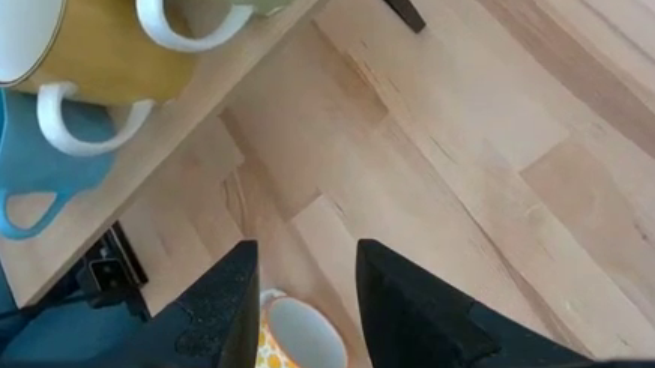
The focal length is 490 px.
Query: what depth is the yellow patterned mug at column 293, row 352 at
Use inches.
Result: 15.8 in
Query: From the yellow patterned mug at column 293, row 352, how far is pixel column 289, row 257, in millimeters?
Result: 94 mm
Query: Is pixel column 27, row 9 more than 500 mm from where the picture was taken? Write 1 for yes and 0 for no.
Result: 0
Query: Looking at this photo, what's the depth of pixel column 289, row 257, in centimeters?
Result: 46.5 cm
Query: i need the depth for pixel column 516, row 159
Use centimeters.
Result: 40.0 cm
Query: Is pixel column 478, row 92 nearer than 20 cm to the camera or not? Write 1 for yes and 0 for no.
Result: 0
